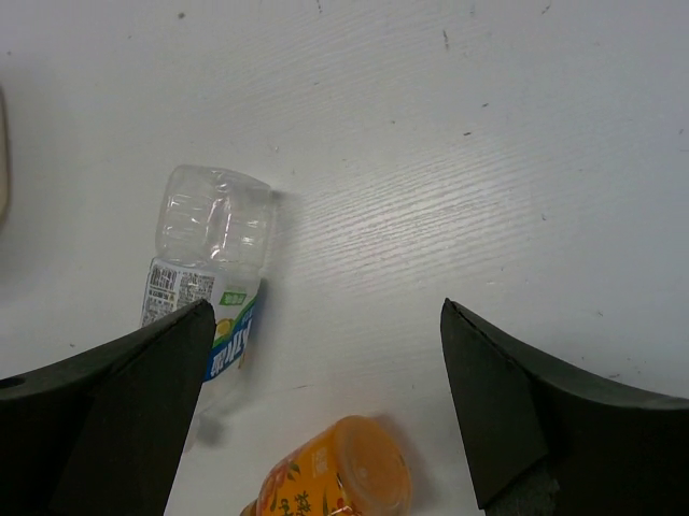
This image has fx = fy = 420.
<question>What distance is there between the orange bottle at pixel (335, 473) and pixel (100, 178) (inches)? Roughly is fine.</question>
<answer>Just about 13 inches.</answer>
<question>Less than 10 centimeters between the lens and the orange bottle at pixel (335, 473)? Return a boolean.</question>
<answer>False</answer>
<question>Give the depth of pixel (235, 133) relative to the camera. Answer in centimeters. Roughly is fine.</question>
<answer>Looks like 33 centimeters.</answer>
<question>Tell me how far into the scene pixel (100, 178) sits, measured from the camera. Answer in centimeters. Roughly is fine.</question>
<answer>About 37 centimeters.</answer>
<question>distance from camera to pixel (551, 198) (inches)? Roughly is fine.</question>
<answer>10 inches.</answer>
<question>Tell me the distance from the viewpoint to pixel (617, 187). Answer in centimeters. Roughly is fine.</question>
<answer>It's 25 centimeters away.</answer>
